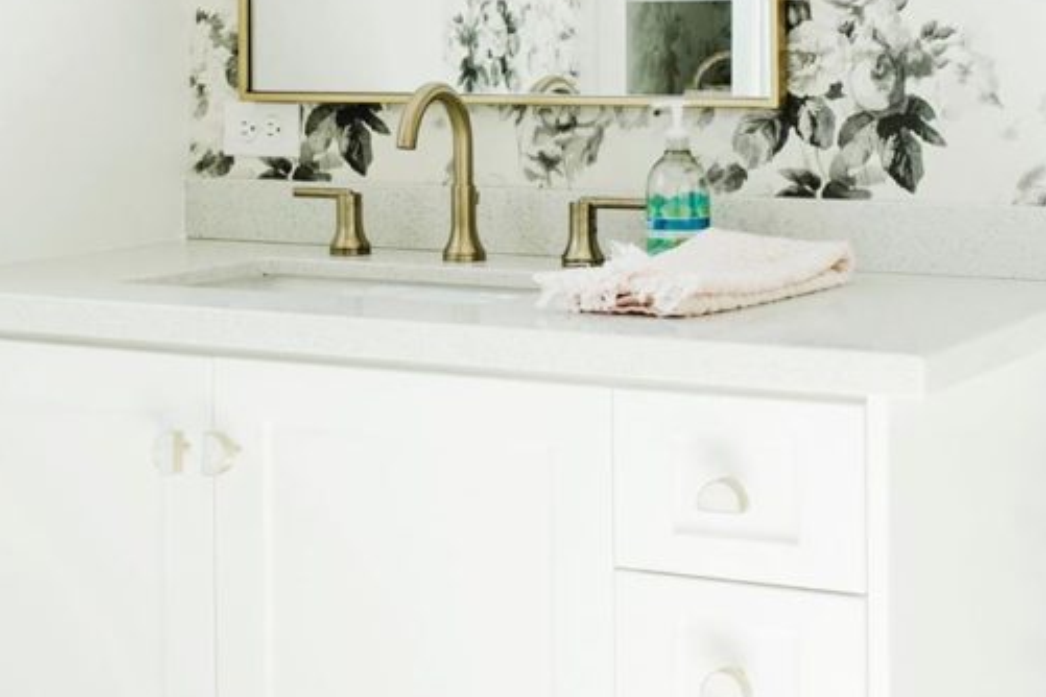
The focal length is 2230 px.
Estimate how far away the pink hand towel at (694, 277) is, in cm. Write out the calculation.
Edges: (540, 304), (849, 247)
Actual size: about 29.0 cm
Size in pixels = sqrt((849 - 540)^2 + (304 - 247)^2) = 314 px
Distance from the camera = focal length * actual size / size in pixels = 2230 * 29.0 / 314 = 206.0 cm
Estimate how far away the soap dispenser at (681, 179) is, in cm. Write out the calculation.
Edges: (675, 106), (678, 245)
Actual size: about 14.9 cm
Size in pixels = sqrt((678 - 675)^2 + (245 - 106)^2) = 139 px
Distance from the camera = focal length * actual size / size in pixels = 2230 * 14.9 / 139 = 239.0 cm
